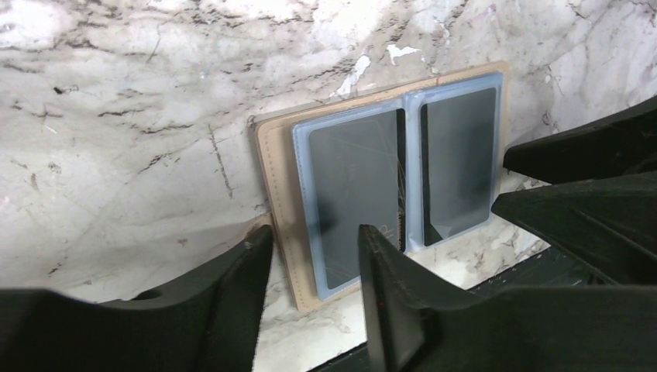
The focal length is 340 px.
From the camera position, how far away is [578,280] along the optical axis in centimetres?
35.6

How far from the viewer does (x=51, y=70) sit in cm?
10.4

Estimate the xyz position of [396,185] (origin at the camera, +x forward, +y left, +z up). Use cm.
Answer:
(18.4, -3.5, 0.3)

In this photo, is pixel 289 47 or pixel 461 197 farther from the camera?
pixel 461 197

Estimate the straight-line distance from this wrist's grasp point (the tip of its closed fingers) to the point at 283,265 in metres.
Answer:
0.033

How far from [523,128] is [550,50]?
5.1 centimetres

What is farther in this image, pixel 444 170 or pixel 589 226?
pixel 444 170

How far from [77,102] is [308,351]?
0.550 feet

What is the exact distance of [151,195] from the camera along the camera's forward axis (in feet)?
0.423

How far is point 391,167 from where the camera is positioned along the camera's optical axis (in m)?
0.178

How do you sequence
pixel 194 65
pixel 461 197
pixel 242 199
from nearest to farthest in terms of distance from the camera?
pixel 194 65, pixel 242 199, pixel 461 197

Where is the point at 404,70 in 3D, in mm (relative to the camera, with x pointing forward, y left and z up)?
(167, -37, 60)

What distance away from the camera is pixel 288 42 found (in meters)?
0.136

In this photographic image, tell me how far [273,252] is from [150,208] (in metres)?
0.059

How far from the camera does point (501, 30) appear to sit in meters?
0.191

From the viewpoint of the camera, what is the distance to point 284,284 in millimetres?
174

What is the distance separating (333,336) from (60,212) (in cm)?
15.3

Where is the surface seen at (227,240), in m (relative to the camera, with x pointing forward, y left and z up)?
(0.150, 0.047, -0.023)

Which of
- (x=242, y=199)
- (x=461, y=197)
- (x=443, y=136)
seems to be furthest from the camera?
(x=461, y=197)

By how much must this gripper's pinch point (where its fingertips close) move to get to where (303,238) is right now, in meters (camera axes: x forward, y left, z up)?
(0.018, 0.007, -0.005)

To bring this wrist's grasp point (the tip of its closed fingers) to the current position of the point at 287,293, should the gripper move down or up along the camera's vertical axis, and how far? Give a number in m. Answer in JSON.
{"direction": "down", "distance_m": 0.036}

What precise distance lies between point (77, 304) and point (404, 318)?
0.056 metres

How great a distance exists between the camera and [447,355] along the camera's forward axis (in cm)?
5.4

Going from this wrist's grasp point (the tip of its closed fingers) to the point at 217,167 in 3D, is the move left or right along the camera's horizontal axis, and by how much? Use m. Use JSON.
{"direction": "left", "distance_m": 0.040}

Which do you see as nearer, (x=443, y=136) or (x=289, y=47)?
(x=289, y=47)

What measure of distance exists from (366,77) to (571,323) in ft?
0.468

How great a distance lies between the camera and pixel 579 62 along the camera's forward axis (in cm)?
23.7
